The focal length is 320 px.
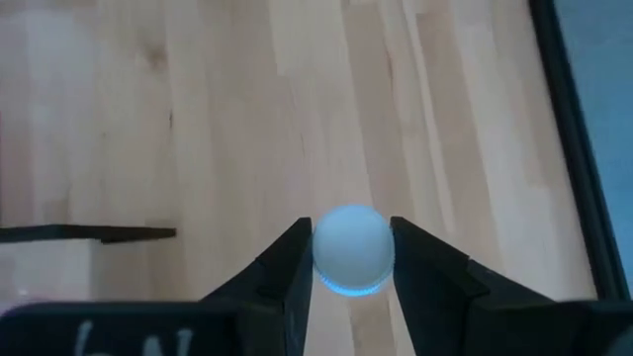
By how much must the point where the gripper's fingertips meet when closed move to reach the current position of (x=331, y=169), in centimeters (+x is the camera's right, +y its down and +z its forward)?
(1.1, -2.5, 28.9)

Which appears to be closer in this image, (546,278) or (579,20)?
(546,278)

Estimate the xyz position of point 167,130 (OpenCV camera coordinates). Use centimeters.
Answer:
(-18.9, -5.8, 41.0)

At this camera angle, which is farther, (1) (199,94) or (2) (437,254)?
(1) (199,94)

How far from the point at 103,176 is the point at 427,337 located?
44.6 centimetres

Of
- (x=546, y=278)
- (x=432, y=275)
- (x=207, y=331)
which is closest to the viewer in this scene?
(x=207, y=331)

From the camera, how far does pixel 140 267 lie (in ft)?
1.28

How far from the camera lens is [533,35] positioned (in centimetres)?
41.0

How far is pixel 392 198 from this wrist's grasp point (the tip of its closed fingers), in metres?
0.30

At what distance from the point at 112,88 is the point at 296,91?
0.24m

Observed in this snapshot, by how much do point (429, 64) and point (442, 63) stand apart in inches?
0.65

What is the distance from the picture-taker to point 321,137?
404mm

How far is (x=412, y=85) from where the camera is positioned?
408mm

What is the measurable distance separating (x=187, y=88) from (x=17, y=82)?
232 millimetres

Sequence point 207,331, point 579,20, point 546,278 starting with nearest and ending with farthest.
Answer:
point 207,331 < point 546,278 < point 579,20

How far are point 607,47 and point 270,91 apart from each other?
0.43 metres

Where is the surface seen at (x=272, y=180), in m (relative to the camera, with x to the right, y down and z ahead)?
(-0.052, 0.007, 0.399)

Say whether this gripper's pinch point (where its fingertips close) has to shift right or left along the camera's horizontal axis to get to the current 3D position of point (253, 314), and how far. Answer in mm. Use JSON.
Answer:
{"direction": "left", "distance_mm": 19}

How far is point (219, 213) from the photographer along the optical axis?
1.300ft

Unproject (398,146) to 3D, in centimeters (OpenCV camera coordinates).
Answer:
(10.4, -3.5, 39.9)

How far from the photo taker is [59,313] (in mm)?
35

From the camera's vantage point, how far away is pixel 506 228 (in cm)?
38.4

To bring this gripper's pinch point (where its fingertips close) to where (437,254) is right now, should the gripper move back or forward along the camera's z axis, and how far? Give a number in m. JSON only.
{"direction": "back", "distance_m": 0.034}

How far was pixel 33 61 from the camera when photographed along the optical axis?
0.43 meters

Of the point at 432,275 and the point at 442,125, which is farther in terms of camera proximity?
the point at 442,125

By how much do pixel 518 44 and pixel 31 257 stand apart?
2.132 feet

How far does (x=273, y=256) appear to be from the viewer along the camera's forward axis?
0.07m
